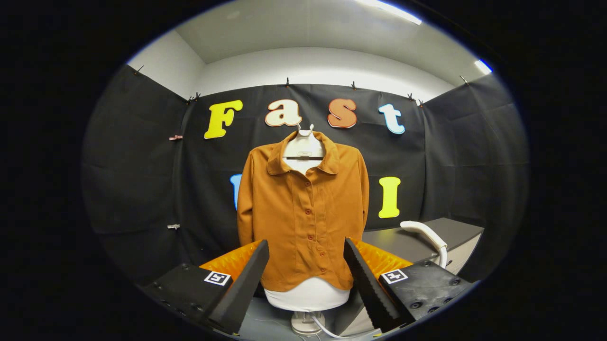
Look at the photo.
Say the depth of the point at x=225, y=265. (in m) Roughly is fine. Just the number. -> 0.09
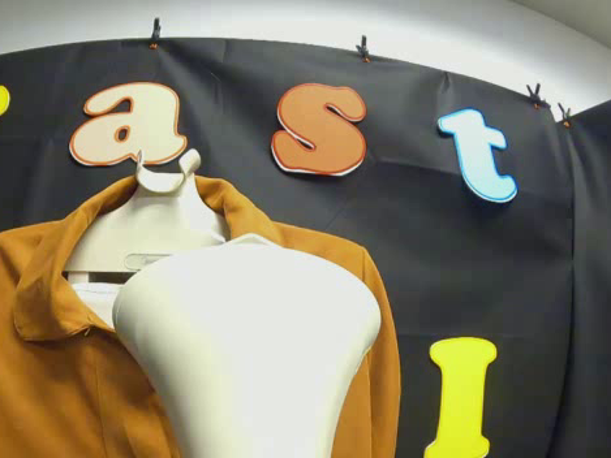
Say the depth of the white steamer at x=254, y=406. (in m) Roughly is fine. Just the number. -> 0.11
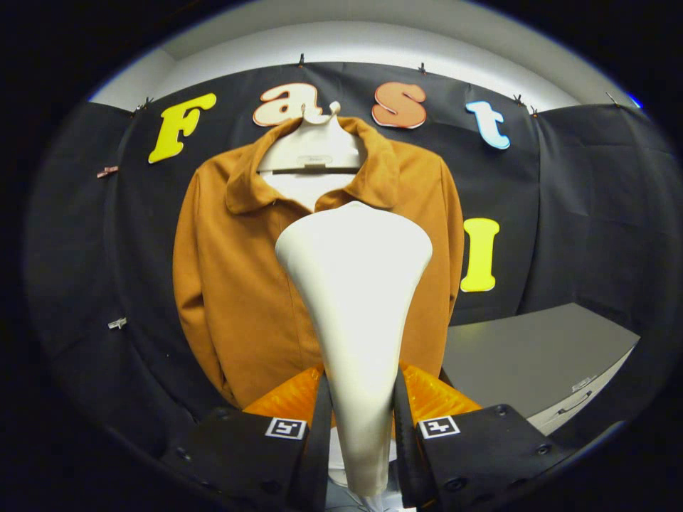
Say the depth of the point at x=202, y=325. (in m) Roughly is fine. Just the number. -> 0.29
